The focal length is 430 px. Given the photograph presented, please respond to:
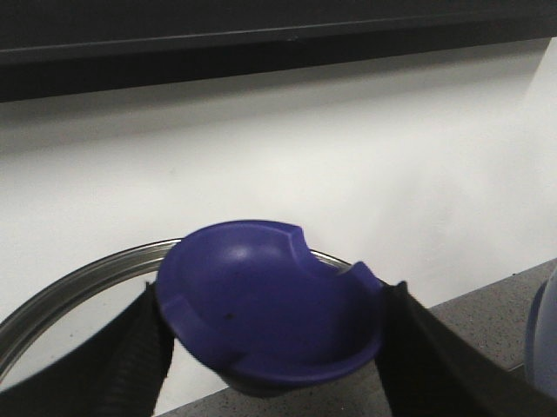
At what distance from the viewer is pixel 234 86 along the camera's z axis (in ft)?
0.949

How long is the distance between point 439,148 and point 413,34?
0.163 m

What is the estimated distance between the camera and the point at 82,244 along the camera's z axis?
11.34 inches

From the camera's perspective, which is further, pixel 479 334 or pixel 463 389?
pixel 479 334

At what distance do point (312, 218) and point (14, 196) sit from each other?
0.708 ft

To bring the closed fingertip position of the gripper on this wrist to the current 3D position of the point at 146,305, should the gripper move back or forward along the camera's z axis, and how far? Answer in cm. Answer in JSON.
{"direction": "back", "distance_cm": 2.2}

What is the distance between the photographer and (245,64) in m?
0.224

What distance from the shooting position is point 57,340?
31.1cm

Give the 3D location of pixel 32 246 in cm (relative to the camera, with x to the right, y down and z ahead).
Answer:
(-15.6, 3.5, 27.4)

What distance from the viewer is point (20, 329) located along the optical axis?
14.5 cm

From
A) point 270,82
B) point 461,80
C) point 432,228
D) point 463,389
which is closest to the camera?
point 463,389

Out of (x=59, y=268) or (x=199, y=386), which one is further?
(x=199, y=386)

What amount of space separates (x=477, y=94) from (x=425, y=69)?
0.070 metres

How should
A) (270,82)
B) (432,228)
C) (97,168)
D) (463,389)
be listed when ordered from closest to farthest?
(463,389)
(97,168)
(270,82)
(432,228)

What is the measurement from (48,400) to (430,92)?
14.23 inches

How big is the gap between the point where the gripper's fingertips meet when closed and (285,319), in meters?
0.003

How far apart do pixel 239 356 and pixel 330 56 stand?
192 millimetres

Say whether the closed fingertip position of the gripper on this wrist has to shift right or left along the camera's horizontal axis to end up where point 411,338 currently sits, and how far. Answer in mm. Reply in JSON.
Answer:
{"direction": "right", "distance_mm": 28}

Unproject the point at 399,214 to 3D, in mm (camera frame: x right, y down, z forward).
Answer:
(115, 22, 410)

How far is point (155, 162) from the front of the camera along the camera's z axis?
0.942 ft

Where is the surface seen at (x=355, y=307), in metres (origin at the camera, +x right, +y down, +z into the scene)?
(0.020, 0.031, 0.113)

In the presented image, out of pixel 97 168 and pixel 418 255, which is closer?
pixel 97 168

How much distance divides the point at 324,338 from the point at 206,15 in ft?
0.560

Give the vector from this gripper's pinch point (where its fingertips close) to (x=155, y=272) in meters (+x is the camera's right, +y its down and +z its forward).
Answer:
(-0.050, 0.000, 0.058)

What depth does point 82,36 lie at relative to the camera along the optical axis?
0.189 meters

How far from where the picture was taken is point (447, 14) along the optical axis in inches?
10.26

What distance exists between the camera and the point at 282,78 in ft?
0.991
